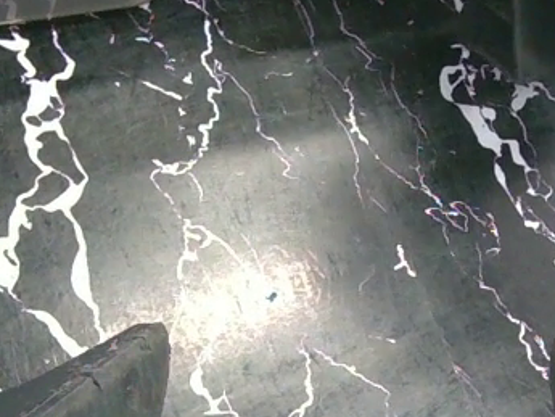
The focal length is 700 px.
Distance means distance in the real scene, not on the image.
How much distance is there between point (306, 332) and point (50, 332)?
9.7cm

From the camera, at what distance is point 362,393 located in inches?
10.98

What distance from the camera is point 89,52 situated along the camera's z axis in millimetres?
313

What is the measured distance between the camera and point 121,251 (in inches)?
11.20

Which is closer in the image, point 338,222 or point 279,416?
point 279,416

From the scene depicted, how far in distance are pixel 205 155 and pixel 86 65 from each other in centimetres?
6.3

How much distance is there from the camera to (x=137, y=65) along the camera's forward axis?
0.32m

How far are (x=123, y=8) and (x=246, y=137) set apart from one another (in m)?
0.07

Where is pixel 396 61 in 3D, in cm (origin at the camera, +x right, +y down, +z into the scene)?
(5.9, -7.1, 33.9)

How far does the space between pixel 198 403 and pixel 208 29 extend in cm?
16.6

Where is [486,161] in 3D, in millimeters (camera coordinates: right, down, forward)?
(101, -23, 328)

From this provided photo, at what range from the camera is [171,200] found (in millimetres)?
296

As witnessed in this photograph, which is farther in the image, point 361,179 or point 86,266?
point 361,179

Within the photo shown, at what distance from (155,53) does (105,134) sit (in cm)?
4.4

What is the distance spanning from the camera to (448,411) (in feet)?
0.92

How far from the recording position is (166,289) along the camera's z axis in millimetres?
282

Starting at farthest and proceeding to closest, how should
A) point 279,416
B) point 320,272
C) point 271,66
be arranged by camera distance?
point 271,66, point 320,272, point 279,416

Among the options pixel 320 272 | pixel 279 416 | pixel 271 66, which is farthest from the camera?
pixel 271 66

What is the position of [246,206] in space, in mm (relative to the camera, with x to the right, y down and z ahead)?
(-12, 0, 300)

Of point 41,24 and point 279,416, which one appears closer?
point 279,416

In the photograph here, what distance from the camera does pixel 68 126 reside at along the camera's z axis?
0.30m

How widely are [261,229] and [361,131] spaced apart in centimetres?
6.8

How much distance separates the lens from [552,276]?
12.29 inches
